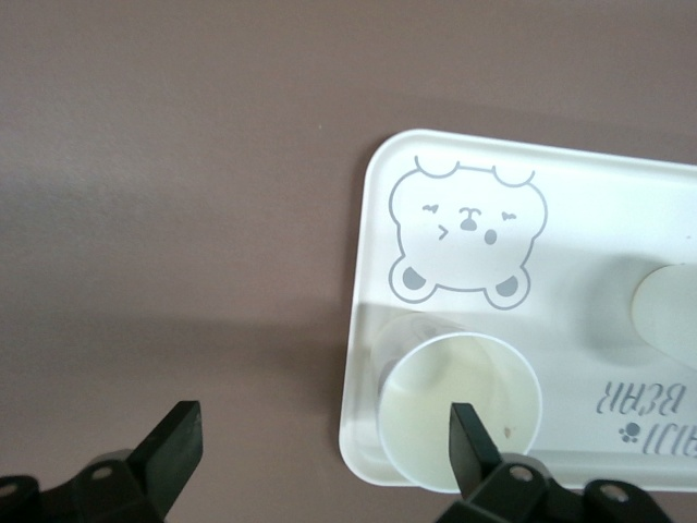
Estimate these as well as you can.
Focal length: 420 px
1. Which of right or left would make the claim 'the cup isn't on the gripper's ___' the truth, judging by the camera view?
left
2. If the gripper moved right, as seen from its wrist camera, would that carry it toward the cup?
yes
